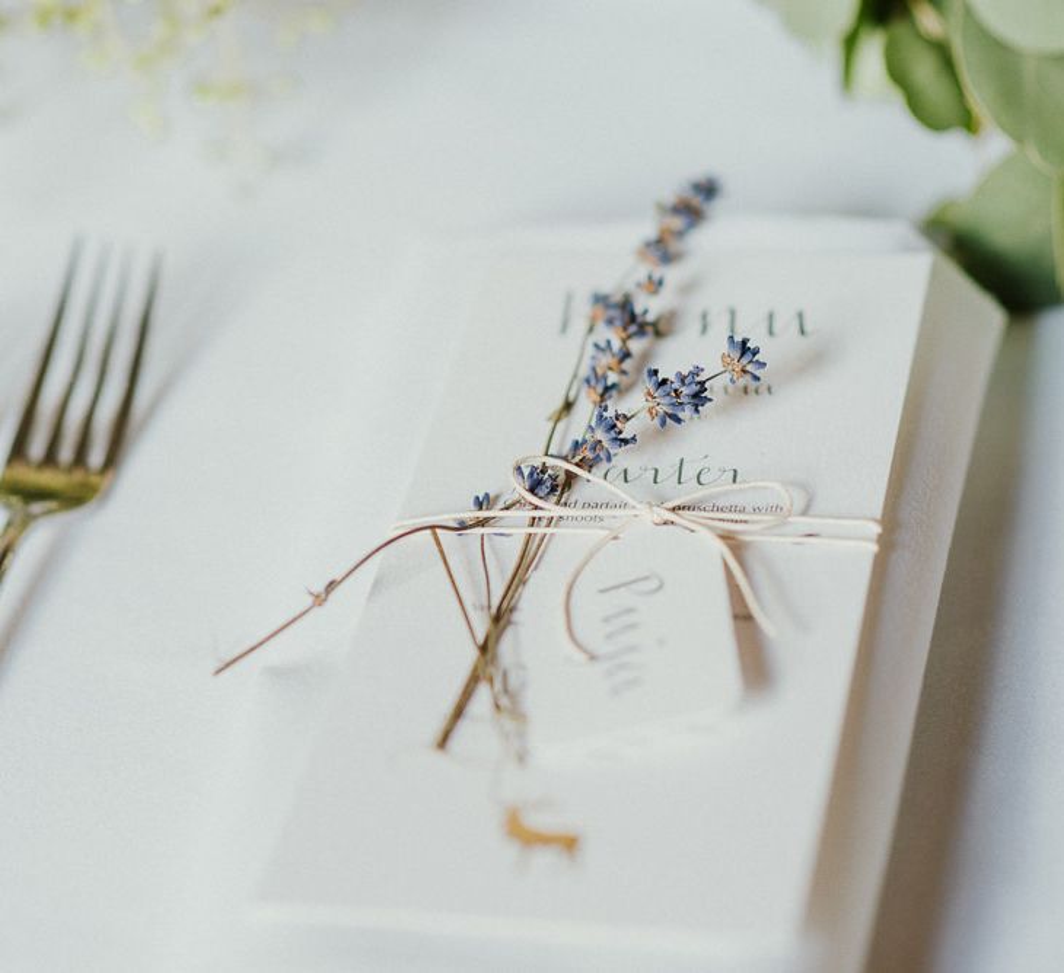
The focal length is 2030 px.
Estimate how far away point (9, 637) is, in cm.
41.7
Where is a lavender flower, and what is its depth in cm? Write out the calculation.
Location: (601, 439)
Edge pixels: (574, 462), (626, 415)
Apparent span = sqrt((626 - 574)^2 + (462 - 415)^2) = 70 px
True span ≈ 1.4 cm
Depth = focal length * true span / apparent span = 2030 * 1.4 / 70 = 40.6 cm
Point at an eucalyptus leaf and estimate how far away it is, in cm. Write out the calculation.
Location: (1007, 233)
Edge pixels: (996, 166), (1022, 309)
Apparent span = sqrt((1022 - 996)^2 + (309 - 166)^2) = 145 px
True span ≈ 3.3 cm
Depth = focal length * true span / apparent span = 2030 * 3.3 / 145 = 46.2 cm
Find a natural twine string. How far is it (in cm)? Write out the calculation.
Location: (653, 516)
Edge pixels: (395, 525), (876, 538)
Apparent span = sqrt((876 - 395)^2 + (538 - 525)^2) = 481 px
True span ≈ 9.0 cm
Depth = focal length * true span / apparent span = 2030 * 9.0 / 481 = 38.0 cm
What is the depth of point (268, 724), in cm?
38.1
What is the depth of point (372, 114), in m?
0.566
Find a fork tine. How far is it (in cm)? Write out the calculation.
Location: (44, 357)
Edge pixels: (15, 456), (79, 241)
Apparent span = sqrt((79 - 15)^2 + (456 - 241)^2) = 224 px
True span ≈ 5.0 cm
Depth = focal length * true span / apparent span = 2030 * 5.0 / 224 = 45.3 cm
